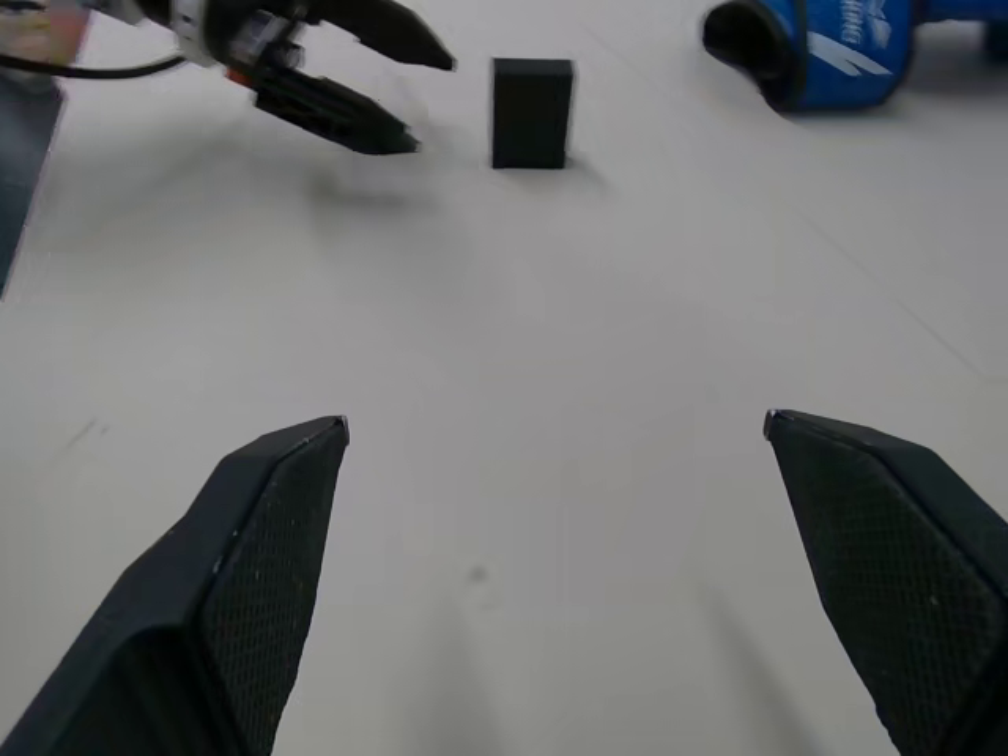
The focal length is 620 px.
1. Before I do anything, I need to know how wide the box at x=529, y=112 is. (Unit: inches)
1.6 in or so.
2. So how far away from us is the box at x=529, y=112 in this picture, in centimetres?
The depth is 31.8 cm.
